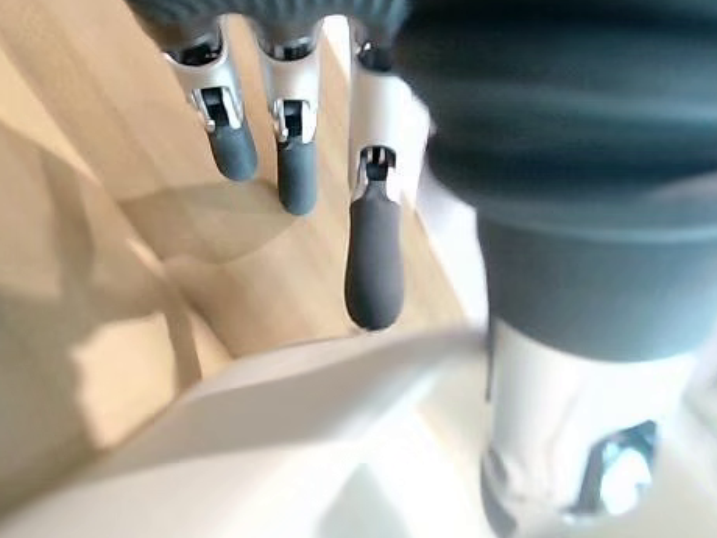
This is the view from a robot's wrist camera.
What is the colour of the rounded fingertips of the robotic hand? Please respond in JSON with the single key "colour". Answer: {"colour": "dark grey"}
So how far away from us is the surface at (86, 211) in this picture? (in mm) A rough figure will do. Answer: roughly 105 millimeters
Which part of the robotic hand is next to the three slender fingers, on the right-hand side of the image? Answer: A much larger-looking, blurred part of the hand, with a dark upper portion and a silver lower portion, is next to the three slender fingers.
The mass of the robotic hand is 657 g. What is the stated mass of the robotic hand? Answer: The stated mass of the robotic hand is 657 g.
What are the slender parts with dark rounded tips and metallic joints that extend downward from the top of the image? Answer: They are the fingers of a robotic hand.
